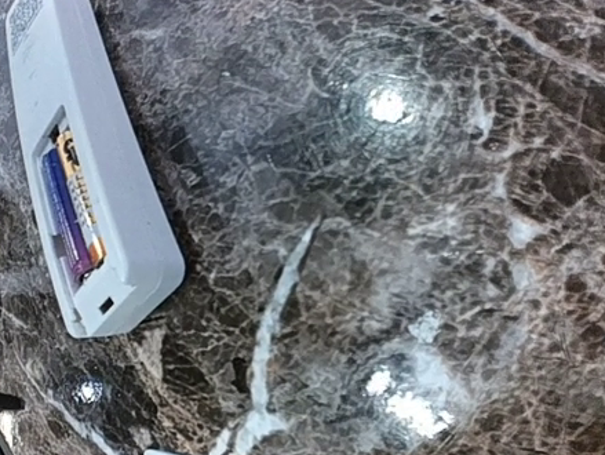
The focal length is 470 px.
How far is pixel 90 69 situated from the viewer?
0.424 ft

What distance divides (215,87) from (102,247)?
0.048 metres

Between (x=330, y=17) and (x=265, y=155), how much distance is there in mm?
34

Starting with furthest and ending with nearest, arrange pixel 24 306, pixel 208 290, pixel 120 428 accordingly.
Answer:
1. pixel 24 306
2. pixel 120 428
3. pixel 208 290

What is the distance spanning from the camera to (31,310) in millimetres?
170

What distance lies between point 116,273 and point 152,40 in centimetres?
7.5

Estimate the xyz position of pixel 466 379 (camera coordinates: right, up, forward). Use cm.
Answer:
(2.9, -2.7, 7.8)

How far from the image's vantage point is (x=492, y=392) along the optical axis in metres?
0.075

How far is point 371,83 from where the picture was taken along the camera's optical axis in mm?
92

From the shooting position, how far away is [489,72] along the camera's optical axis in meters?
0.079

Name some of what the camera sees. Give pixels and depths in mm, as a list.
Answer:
- remote control [73,128]: 117 mm

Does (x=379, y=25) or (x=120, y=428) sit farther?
(x=120, y=428)

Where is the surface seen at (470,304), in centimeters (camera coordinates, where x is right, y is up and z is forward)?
(3.0, -1.3, 7.9)

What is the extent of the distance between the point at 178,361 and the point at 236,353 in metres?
0.021

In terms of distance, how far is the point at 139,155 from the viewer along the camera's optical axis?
12.4cm

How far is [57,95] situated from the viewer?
0.124 metres

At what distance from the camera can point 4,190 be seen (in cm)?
19.2

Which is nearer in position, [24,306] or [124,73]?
[124,73]
